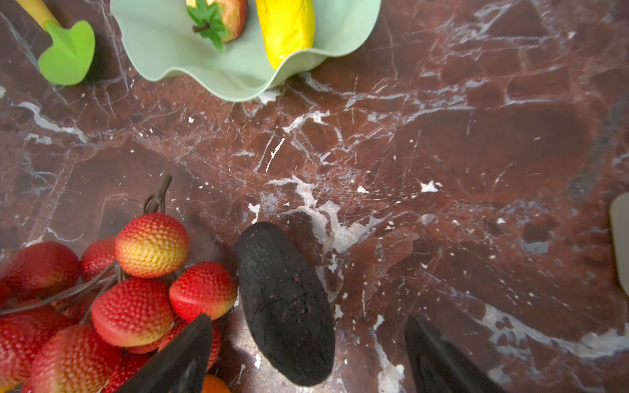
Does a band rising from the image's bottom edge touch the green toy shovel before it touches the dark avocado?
No.

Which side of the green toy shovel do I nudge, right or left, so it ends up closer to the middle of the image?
Left.

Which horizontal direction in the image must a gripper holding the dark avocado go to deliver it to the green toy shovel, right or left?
Left.

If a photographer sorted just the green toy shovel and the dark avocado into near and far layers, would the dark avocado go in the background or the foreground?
The foreground.

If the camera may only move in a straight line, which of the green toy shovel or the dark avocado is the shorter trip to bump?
The dark avocado.

